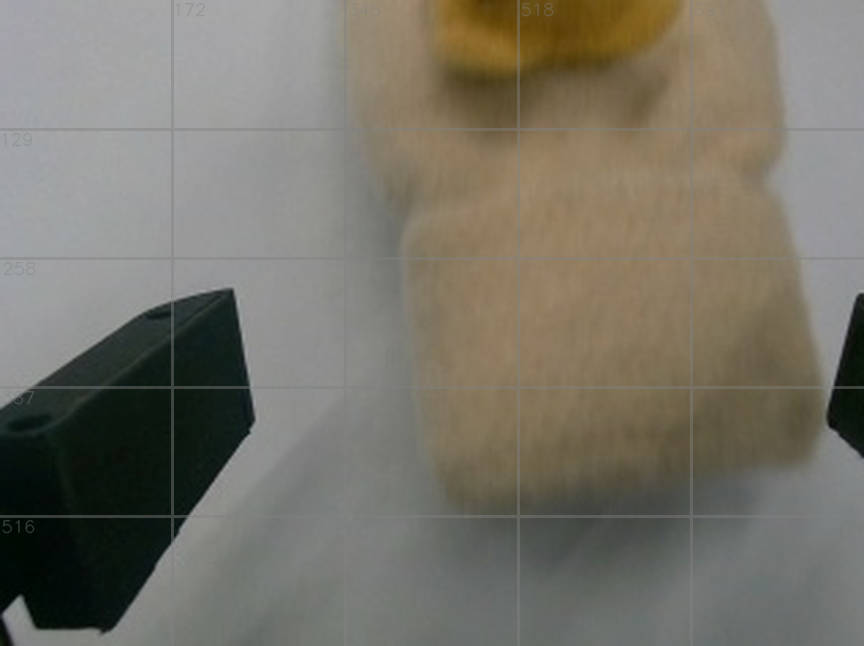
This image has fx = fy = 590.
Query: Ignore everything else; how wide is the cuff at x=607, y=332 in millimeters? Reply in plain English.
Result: 67 mm
